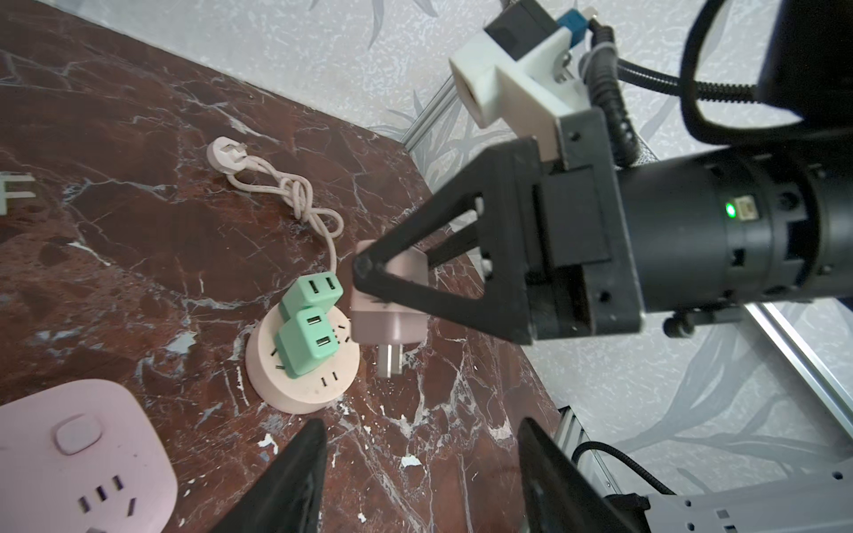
(1) Please work out how wide the green plug seen at (306,343) is.
1: 9.7 centimetres
2: 2.5 centimetres
3: 1.3 centimetres
4: 5.0 centimetres
Solution: 4
(2) Camera-wise, the beige round socket or the pink power strip, which is closer?
1: the beige round socket
2: the pink power strip
Solution: 2
(3) How far away does the green plug seen at (306,343) sit from the point where this was shot?
1: 23.4 centimetres
2: 7.2 centimetres
3: 13.0 centimetres
4: 4.0 centimetres
Solution: 1
